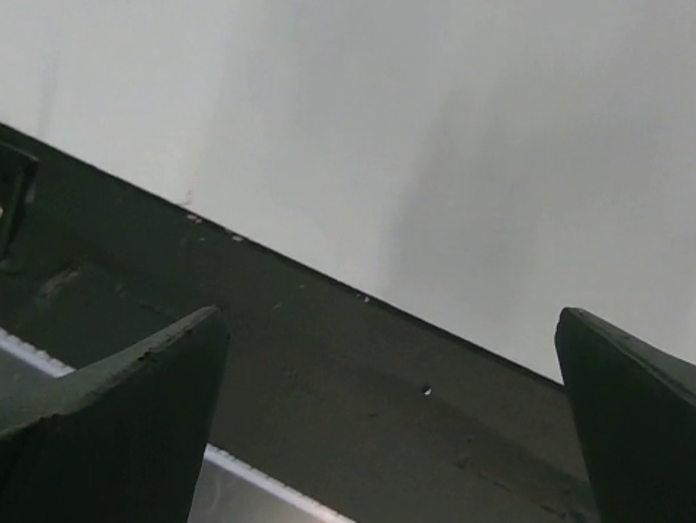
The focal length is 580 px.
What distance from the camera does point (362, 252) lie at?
0.983 feet

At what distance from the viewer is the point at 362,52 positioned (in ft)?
0.942

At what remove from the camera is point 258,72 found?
0.305 m

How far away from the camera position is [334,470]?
315mm

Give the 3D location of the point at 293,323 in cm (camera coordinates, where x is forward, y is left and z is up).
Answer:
(31.4, 2.9, -3.3)

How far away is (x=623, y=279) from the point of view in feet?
0.864

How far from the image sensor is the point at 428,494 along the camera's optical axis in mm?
302

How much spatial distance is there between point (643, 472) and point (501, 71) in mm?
216

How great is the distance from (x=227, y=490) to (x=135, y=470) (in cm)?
25.3

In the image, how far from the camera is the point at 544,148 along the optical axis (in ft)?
0.876

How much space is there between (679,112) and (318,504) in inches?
10.75

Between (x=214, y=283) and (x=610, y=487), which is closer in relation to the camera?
(x=610, y=487)

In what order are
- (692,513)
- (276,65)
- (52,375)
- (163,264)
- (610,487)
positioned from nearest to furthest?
(692,513) < (610,487) < (276,65) < (163,264) < (52,375)

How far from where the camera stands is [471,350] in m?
0.288

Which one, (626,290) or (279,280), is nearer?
(626,290)

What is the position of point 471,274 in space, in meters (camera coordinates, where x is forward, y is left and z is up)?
(0.284, -0.062, -0.007)

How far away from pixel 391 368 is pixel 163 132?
0.180 m

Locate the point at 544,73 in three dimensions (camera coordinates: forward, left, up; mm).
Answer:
(263, -93, 89)

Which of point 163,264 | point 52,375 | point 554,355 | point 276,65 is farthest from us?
point 52,375

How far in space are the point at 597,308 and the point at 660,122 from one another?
92 millimetres

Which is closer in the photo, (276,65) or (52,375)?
(276,65)

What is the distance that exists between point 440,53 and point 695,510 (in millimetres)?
240

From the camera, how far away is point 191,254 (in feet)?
1.072
